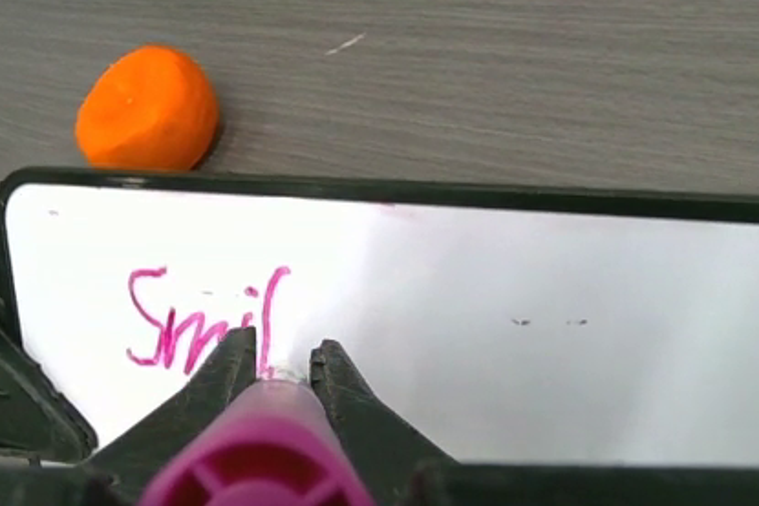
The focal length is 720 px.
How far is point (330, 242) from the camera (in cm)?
19.0
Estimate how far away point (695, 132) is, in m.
0.30
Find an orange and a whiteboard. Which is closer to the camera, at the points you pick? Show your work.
Orange: pixel (149, 117), depth ≈ 38.2 cm
Whiteboard: pixel (534, 337), depth ≈ 16.9 cm
Depths: 16.9 < 38.2
Closer to the camera: whiteboard
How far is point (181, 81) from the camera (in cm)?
38.8
